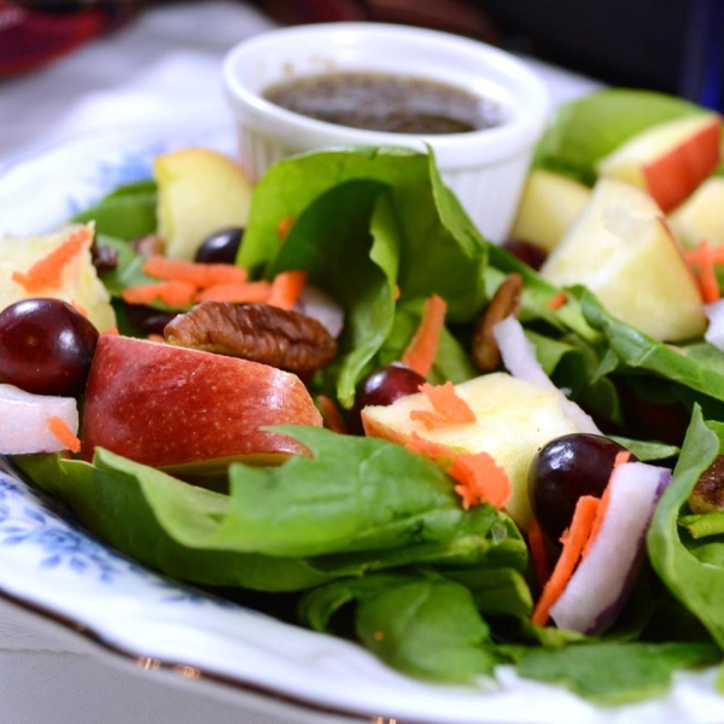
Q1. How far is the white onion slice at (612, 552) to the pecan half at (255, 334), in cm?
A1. 6.9 cm

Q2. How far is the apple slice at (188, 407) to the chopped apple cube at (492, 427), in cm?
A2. 4.6 cm

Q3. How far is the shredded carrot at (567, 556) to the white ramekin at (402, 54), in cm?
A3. 17.0 cm

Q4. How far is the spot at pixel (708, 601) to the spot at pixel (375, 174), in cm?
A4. 9.4 cm

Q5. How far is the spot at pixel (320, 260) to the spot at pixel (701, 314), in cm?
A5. 7.0 cm

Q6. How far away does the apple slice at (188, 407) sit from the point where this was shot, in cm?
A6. 20.9 cm

